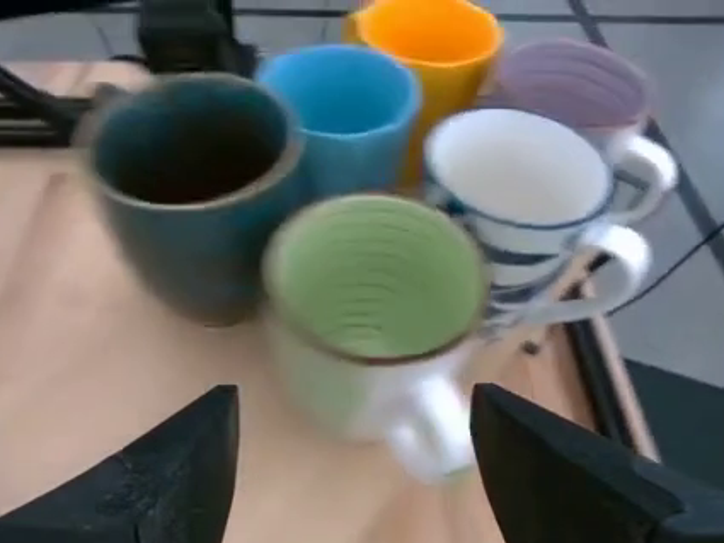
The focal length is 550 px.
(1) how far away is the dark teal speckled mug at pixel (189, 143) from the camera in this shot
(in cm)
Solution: 29.1 centimeters
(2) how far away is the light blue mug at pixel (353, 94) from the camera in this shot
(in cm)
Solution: 33.5 centimeters
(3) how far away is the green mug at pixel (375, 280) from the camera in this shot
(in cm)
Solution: 24.7 centimeters
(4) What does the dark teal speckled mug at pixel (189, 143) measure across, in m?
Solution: 0.091 meters
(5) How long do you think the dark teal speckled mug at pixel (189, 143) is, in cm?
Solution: 13.0 centimeters
